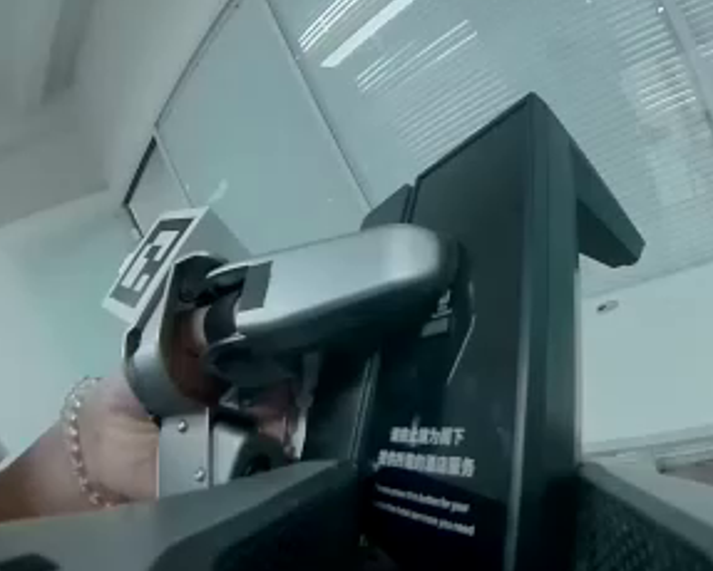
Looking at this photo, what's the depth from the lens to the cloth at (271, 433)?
Not in frame.
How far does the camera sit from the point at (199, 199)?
202.8 cm.
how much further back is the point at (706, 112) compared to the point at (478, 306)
50.6 cm.
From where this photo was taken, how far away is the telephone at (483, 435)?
9.7 cm.
